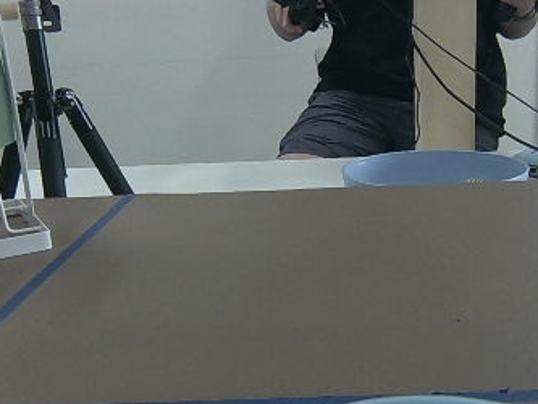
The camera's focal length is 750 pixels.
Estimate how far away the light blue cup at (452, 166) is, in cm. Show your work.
Real size ≈ 19.8 cm
Opposite edges: (343, 169), (527, 165)
Apparent size = √((527 - 343)² + (169 - 165)²) = 184 px
Distance from the camera = focal length · real size / apparent size = 750 · 19.8 / 184 = 80.7 cm
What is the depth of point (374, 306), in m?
0.426
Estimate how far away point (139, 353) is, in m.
0.380
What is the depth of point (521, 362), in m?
0.354
